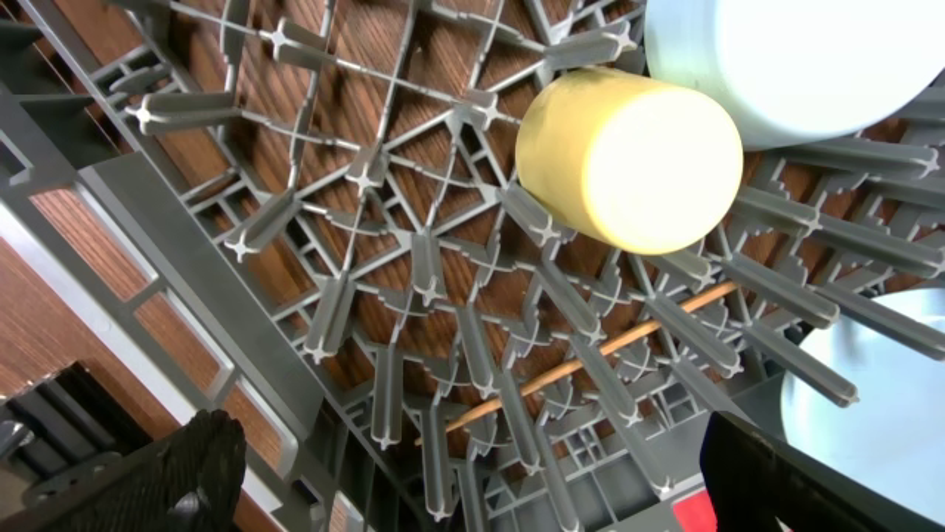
Which way and how far, horizontally and vertically, to line the fingers up with the yellow cup? (in centimeters)
5.1 to the right; 4.0 up
How much further along its pointing direction must the tool tip go to reach the level of the yellow cup? (in centimeters) Leave out the unit.
8.7
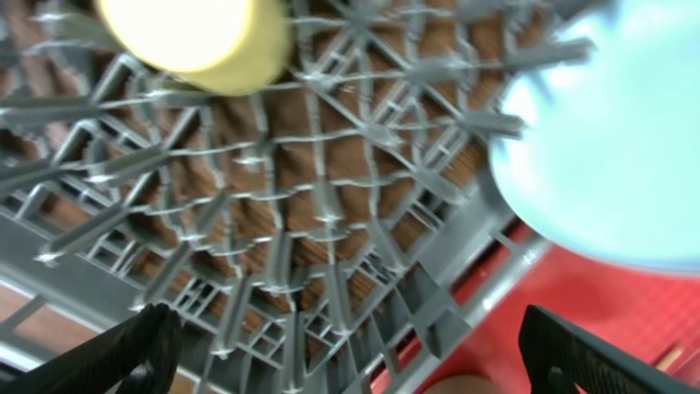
Which way and how far, horizontally and vertically, to line the fingers up with the yellow cup? (in centimeters)
5.3 to the left; 6.6 up
How much further along its pointing direction must the tool tip go to reach the level of the yellow cup? (in centimeters) Leave out the unit.
8.4
